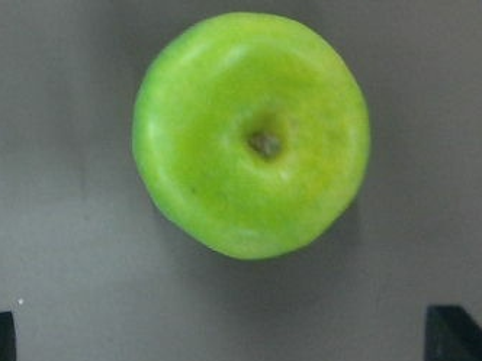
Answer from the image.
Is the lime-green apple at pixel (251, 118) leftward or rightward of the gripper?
right

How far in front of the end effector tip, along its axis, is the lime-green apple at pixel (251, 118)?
roughly 60 mm

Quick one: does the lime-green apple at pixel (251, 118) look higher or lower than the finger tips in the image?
higher

